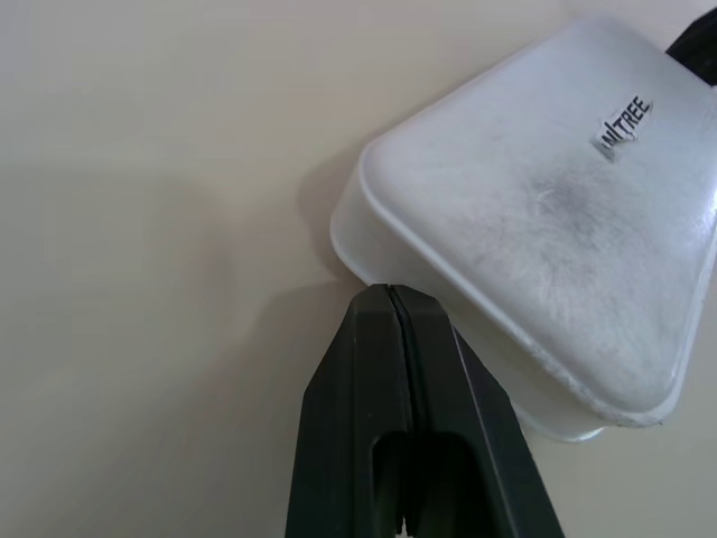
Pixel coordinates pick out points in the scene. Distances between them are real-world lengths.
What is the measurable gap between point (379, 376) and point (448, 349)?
0.012 m

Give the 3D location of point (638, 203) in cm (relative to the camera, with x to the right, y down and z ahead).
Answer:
(7.2, -1.7, 11.2)

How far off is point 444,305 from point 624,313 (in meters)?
0.037

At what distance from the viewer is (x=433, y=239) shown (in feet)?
0.279

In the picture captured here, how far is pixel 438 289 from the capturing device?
3.45 inches

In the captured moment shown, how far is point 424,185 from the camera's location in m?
0.090

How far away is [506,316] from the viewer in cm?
8.2

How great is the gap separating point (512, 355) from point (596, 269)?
0.091 ft

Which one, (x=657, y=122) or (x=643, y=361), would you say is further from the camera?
(x=657, y=122)

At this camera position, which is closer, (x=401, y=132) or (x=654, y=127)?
(x=401, y=132)

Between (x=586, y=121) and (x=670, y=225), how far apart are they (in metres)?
0.037

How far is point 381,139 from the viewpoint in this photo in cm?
9.7

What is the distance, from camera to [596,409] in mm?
80

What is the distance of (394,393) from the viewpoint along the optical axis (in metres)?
0.060

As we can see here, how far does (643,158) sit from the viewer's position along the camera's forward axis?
0.411 ft

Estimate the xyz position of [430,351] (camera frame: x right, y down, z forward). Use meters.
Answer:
(0.011, 0.012, 0.066)

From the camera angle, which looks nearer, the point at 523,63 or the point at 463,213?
the point at 463,213

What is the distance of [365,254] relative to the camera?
9.8 centimetres

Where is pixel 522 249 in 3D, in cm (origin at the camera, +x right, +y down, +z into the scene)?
(3.3, -0.4, 8.9)

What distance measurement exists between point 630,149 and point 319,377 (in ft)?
0.374

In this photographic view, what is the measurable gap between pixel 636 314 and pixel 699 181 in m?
0.069
